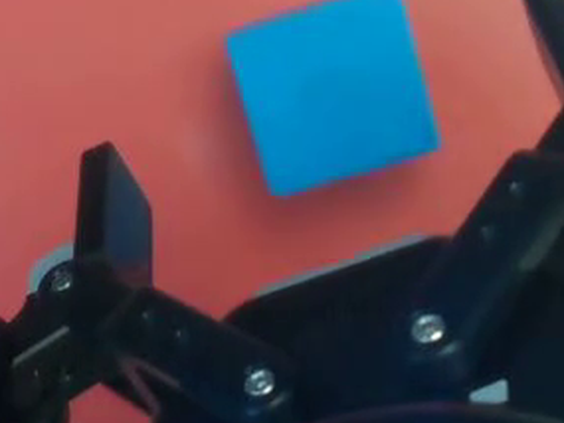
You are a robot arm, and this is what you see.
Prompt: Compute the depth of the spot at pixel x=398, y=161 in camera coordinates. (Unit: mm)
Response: The depth is 357 millimeters.

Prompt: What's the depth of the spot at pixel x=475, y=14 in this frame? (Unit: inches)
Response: It's roughly 15.0 inches from the lens.

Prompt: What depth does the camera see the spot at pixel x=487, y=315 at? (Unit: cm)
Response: Roughly 14.4 centimeters.

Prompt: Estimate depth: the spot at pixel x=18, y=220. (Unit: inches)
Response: About 16.0 inches.

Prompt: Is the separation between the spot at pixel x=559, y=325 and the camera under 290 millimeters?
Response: yep

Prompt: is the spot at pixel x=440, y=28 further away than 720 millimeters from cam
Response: nope

